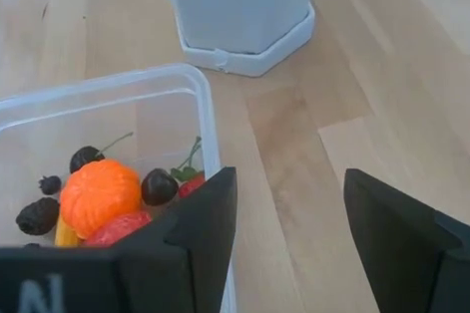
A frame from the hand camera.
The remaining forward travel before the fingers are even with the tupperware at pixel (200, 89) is 3.5 in.
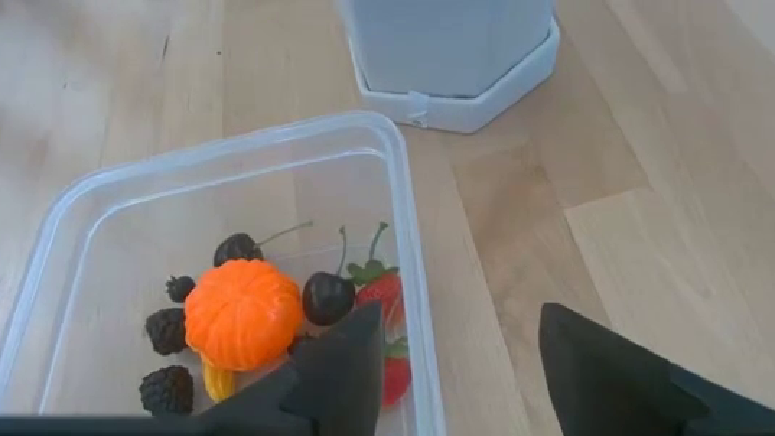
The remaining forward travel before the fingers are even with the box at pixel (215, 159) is 4.4 in.
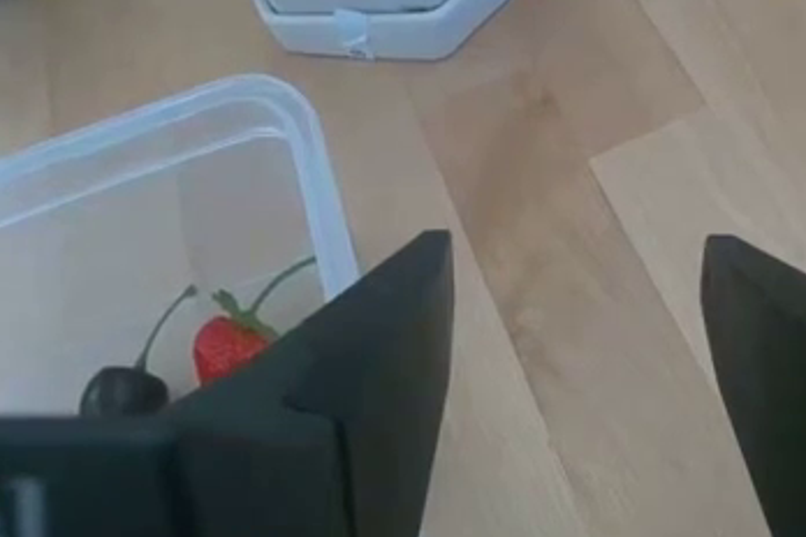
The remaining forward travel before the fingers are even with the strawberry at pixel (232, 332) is 3.9 in.
